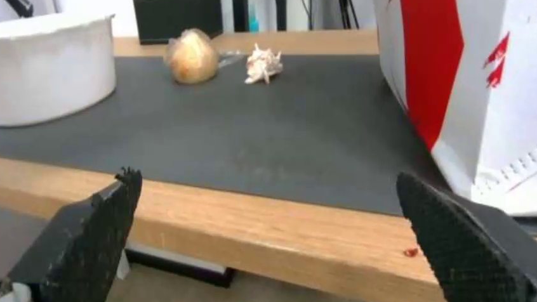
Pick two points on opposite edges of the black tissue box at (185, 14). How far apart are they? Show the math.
Real size ~ 22.5 cm
Edge pixels: (136, 20), (221, 10)
Size in the image = sqrt((221 - 136)**2 + (20 - 10)**2) = 86 px
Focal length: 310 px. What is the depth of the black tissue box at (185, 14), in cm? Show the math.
Depth = focal length * real size / size in the image = 310 * 22.5 / 86 = 81.1 cm
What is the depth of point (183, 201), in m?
0.28
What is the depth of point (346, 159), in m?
0.30
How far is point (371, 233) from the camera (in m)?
0.23
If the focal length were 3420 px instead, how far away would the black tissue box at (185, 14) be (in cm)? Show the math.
Depth = focal length * real size / size in the image = 3420 * 22.5 / 86 = 894.8 cm
